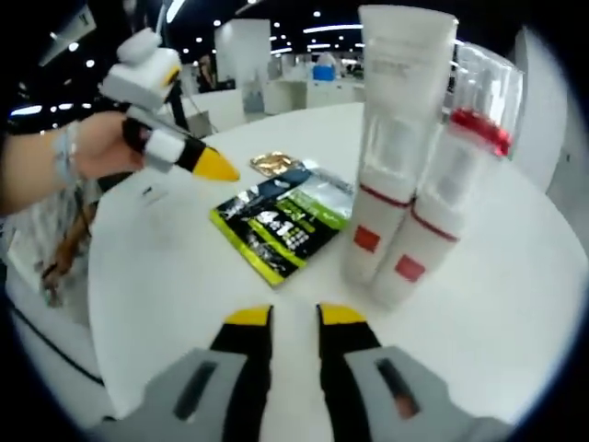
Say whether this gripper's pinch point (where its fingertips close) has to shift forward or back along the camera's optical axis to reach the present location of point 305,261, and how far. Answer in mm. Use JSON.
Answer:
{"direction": "forward", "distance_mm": 28}

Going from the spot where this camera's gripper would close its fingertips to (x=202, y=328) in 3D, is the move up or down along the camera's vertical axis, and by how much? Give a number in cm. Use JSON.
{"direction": "down", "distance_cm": 2.4}

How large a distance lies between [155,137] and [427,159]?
0.184 m

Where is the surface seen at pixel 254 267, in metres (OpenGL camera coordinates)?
(-0.033, -0.038, -0.153)

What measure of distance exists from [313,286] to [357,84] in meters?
2.741

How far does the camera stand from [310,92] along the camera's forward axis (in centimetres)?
232.2

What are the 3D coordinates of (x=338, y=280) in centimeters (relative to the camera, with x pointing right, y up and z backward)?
(3.4, -4.7, -14.5)

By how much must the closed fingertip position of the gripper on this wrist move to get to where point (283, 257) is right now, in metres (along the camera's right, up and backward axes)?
(-0.020, 0.025, -0.031)

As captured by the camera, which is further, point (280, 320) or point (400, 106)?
point (280, 320)

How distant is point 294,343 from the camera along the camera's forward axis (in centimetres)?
11.0

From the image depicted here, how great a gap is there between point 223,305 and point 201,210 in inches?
5.03

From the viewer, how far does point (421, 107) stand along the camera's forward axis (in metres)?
0.072

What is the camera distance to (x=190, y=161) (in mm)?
149

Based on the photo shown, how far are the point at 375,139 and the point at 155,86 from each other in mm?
188

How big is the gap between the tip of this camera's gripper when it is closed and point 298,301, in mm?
11

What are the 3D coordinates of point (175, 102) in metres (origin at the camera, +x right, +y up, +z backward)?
(-0.427, 0.424, -0.497)

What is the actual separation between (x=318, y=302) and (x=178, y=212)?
0.198 m

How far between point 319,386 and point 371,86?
0.184 metres

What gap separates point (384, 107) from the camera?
3.40 inches

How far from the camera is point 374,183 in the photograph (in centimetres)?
8.3

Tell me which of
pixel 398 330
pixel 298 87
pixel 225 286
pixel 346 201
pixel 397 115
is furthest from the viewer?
pixel 298 87

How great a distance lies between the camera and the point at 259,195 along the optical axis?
22.0 centimetres

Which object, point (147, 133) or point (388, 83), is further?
point (147, 133)

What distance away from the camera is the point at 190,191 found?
9.64 inches

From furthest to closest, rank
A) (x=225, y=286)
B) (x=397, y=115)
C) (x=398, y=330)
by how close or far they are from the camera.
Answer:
(x=225, y=286) → (x=398, y=330) → (x=397, y=115)

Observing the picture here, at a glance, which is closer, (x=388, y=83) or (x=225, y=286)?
(x=388, y=83)

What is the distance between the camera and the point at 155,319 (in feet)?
0.377
